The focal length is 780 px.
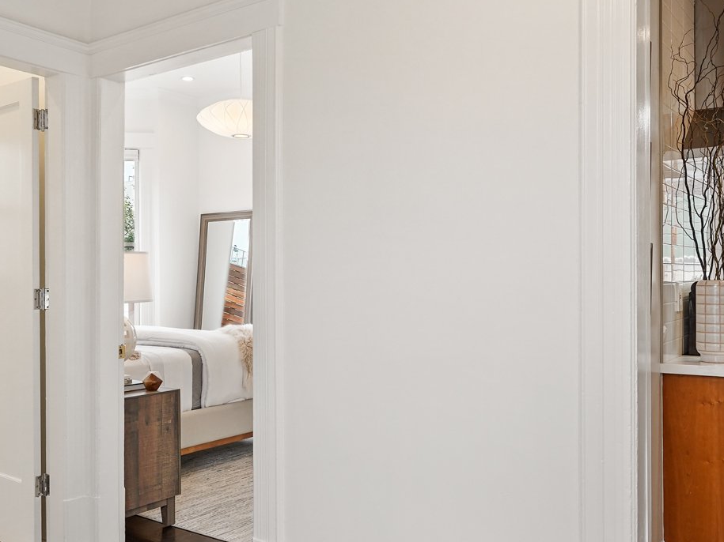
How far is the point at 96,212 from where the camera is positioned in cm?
327

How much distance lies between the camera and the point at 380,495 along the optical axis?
95.8 inches

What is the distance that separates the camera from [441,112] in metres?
2.33

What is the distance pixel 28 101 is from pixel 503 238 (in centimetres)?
218

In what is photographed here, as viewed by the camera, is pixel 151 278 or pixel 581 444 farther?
pixel 151 278

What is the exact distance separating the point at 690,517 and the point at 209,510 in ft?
7.53

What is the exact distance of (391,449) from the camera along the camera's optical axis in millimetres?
2413

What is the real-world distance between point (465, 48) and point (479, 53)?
0.05 meters

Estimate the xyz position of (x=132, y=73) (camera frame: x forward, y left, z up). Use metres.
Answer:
(3.23, 0.96, 0.82)

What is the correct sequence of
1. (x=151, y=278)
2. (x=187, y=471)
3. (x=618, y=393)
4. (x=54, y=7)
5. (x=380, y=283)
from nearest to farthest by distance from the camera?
(x=618, y=393) < (x=380, y=283) < (x=54, y=7) < (x=187, y=471) < (x=151, y=278)

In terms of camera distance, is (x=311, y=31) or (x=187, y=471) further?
(x=187, y=471)

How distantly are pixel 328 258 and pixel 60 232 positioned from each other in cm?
133

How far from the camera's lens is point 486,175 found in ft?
7.35

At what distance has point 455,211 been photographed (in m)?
2.30

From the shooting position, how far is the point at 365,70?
248cm

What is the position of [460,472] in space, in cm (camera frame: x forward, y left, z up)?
(228, -29, -60)

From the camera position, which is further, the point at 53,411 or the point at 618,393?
the point at 53,411

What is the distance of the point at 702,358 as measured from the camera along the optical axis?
9.84ft

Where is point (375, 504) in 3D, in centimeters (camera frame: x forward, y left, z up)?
(244, -4, -74)

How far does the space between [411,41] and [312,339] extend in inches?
39.7

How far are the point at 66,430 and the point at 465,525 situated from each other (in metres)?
1.82

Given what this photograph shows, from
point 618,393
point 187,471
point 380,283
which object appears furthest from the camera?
point 187,471

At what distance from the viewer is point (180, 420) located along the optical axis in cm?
407
